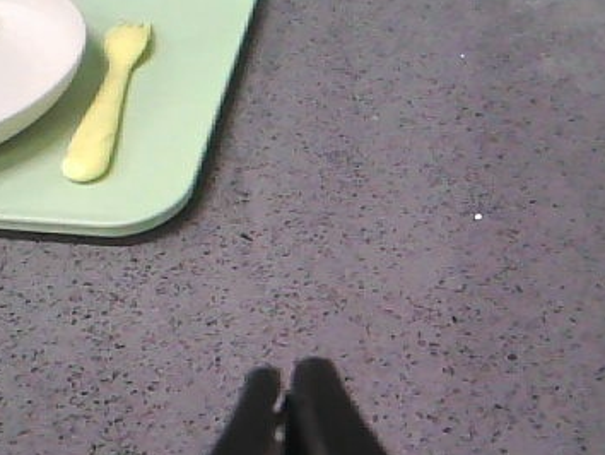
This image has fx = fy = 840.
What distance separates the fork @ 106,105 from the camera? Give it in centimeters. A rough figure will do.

It's 44 cm away.

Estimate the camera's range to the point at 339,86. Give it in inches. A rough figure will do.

It's roughly 18 in from the lens.

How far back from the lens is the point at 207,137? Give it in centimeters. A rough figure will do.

The camera is 41 cm from the point at 207,137.

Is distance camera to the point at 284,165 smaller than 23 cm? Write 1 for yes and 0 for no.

0

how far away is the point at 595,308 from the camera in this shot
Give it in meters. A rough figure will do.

It's roughly 0.34 m from the lens.

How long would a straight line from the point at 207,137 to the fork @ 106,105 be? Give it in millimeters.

The distance is about 69 mm.

